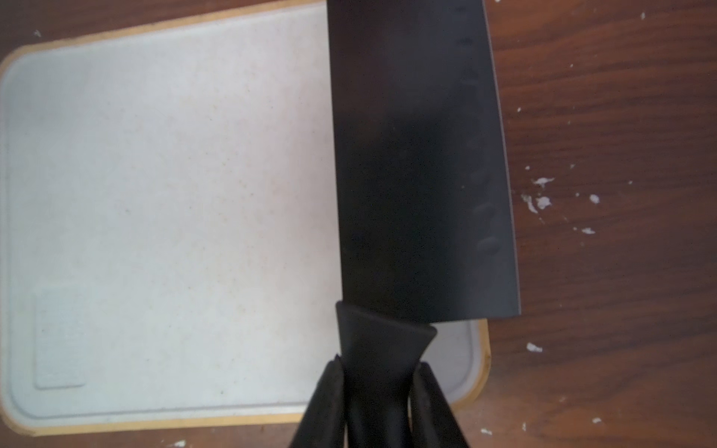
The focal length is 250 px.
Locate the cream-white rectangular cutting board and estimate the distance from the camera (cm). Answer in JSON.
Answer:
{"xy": [175, 194], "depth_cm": 14.1}

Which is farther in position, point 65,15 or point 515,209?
point 65,15

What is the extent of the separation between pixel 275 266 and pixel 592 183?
6.58 inches

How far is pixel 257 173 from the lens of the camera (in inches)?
5.43

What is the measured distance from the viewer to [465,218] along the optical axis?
10.1cm

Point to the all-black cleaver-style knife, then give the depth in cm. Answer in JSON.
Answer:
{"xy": [419, 155], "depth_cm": 10.3}

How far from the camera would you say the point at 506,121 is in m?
0.13

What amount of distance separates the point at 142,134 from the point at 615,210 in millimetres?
258

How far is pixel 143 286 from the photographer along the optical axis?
0.14 m

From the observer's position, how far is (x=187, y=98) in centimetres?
14.5

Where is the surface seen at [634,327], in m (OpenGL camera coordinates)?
(0.129, -0.046, -0.120)

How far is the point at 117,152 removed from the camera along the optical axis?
0.15 meters

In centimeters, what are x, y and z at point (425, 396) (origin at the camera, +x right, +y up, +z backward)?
(1.6, -4.2, -6.6)

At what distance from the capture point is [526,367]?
0.12 metres

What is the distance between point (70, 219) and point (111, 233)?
2.8 centimetres

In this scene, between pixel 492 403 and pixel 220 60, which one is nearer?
pixel 492 403

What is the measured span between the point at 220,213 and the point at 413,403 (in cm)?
12.7

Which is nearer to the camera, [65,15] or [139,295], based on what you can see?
[139,295]

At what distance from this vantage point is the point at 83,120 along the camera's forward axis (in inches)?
5.89
